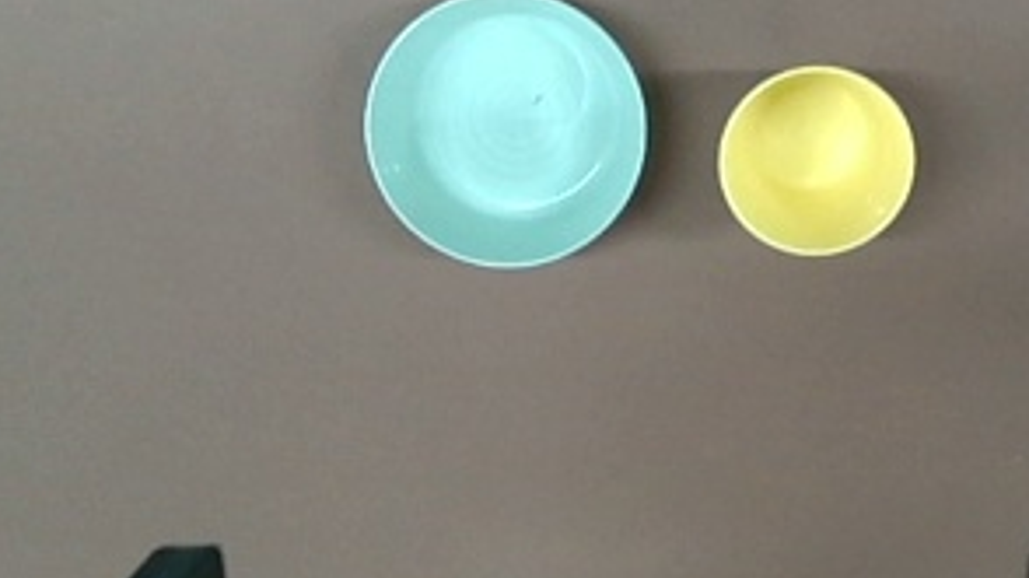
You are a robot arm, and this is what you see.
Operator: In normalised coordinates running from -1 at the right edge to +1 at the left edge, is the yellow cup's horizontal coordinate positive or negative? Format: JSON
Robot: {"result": "negative"}
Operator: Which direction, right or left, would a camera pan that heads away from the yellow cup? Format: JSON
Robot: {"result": "left"}
